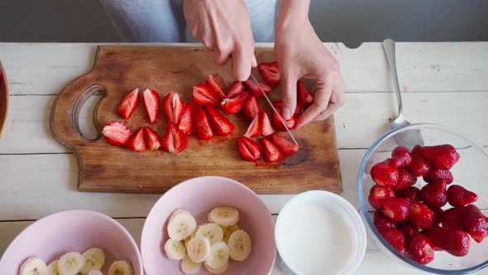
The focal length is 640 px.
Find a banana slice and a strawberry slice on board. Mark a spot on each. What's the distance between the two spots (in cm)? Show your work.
Banana slice: pixel (239, 245), depth ≈ 72.3 cm
Strawberry slice on board: pixel (202, 124), depth ≈ 78.6 cm
Offset in the image plane ≈ 14.4 cm
Depth offset = 78.6 - 72.3 = 6.3 cm
Straight-line distance = √(offset in the image plane² + depth offset²) = √(14.4² + 6.3²) = 15.7 cm
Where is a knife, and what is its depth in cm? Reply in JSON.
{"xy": [274, 109], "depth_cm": 79.2}
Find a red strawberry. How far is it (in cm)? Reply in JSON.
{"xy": [151, 104], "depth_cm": 80.1}
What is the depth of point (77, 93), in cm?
81.1
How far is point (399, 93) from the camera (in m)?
0.830
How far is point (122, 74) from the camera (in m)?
0.829
